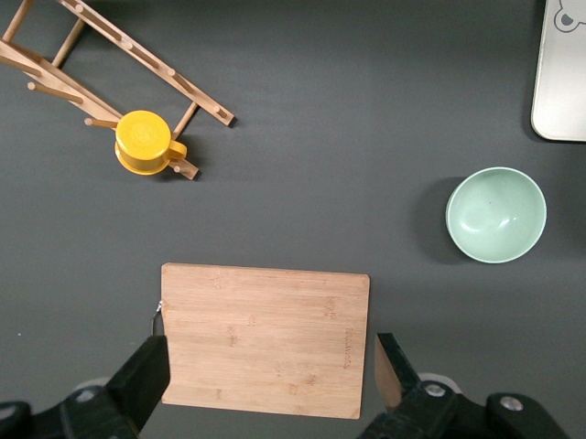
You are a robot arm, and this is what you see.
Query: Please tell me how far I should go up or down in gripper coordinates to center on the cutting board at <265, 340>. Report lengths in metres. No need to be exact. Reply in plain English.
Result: For the arm to point straight at the cutting board at <265, 340>, its up/down shift in the tool frame is 0.16 metres down.
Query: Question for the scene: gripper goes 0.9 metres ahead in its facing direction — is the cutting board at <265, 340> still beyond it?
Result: No
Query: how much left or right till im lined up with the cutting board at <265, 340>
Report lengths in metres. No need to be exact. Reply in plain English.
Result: To be in line with the cutting board at <265, 340>, the fingertips should slide 0.04 metres to the left.
